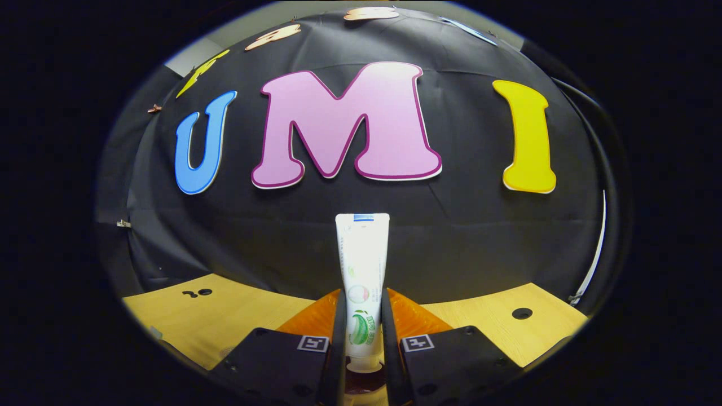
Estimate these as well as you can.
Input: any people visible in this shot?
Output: No, there are no people in view.
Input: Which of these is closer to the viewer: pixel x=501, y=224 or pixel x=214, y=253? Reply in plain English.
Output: Depth-wise, of pixel x=501, y=224 and pixel x=214, y=253, the nearer is pixel x=501, y=224.
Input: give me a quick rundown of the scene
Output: A gripper is holding an upright white tube with green markings, seen through a fisheye lens. Behind it is a light wooden surface and a black cloth backdrop with large cut-out letters on it. More cut-out shapes are partly visible along the top.
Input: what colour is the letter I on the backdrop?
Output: The letter I is yellow.
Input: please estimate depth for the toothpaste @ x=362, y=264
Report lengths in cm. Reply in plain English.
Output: The z-distance from the camera to the toothpaste @ x=362, y=264 is 11.6 centimeters.
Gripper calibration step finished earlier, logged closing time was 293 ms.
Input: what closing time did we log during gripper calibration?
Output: The logged closing time was 293 ms.
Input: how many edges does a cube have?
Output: A cube has 12 edges.
